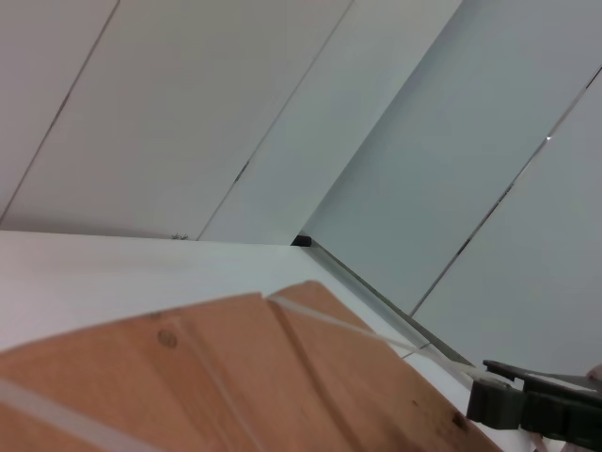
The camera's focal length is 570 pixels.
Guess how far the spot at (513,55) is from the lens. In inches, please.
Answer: Around 51.7 inches
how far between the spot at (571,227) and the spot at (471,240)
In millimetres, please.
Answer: Around 204 millimetres
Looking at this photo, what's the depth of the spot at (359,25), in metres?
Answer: Around 1.098 metres
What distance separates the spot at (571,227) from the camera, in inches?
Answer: Around 47.9 inches
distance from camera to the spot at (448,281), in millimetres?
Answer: Around 1329 millimetres
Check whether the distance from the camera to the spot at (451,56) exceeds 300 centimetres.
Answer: Nope
